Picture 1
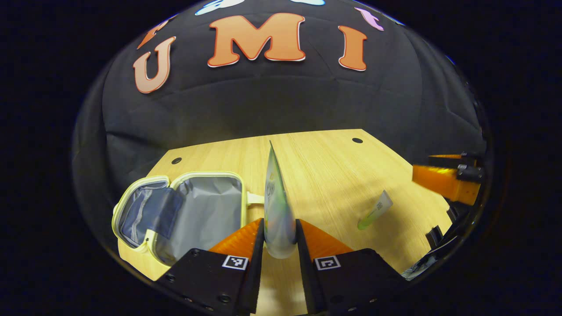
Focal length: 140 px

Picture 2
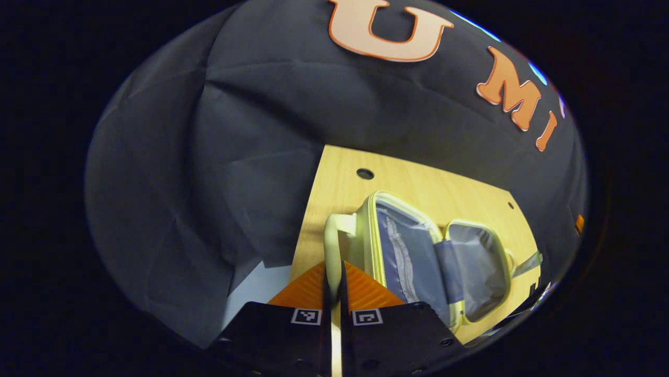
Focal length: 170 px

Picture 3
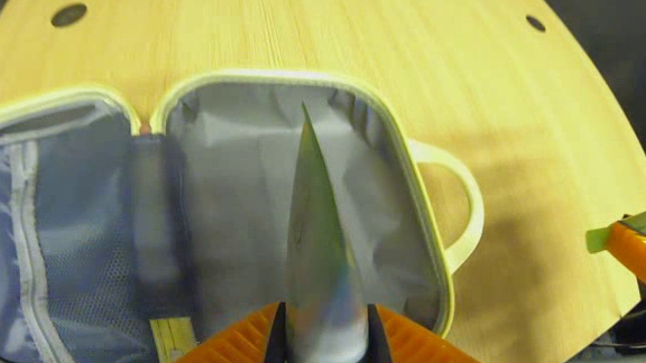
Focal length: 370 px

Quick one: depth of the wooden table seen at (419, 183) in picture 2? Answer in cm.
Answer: Roughly 56.2 cm from the viewpoint.
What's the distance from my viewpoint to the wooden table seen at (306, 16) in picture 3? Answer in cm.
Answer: 47.0 cm from the camera.
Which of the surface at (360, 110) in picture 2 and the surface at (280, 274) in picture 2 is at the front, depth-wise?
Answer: The surface at (360, 110) in picture 2, by the look of it.
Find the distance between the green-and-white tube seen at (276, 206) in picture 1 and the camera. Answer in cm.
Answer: Maybe 11.8 cm.
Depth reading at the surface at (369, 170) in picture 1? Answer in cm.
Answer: Roughly 42.7 cm from the viewpoint.
